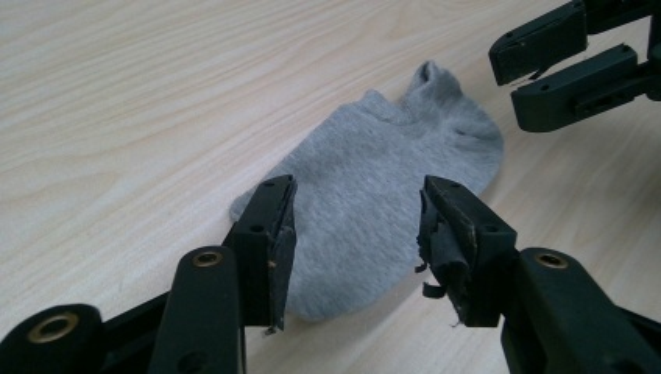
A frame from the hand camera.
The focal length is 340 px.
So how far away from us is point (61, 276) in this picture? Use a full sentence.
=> The camera is separated from point (61, 276) by 131 mm.
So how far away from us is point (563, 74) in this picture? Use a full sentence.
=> The camera is separated from point (563, 74) by 139 mm.
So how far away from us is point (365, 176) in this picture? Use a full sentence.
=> The camera is separated from point (365, 176) by 175 mm.
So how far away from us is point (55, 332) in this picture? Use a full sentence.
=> The camera is separated from point (55, 332) by 53 mm.
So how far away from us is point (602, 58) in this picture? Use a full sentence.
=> The camera is separated from point (602, 58) by 133 mm.
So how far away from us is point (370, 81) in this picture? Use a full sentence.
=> The camera is separated from point (370, 81) by 222 mm.
